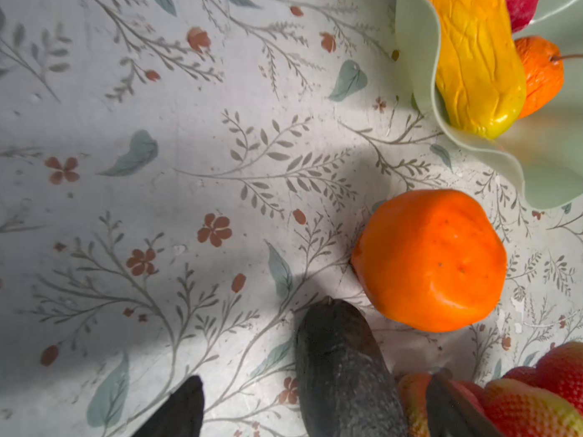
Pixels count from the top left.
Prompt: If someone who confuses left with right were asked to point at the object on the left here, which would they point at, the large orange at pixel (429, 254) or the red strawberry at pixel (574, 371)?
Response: The red strawberry.

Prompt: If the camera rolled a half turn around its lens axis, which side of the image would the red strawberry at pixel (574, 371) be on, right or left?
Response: Left.

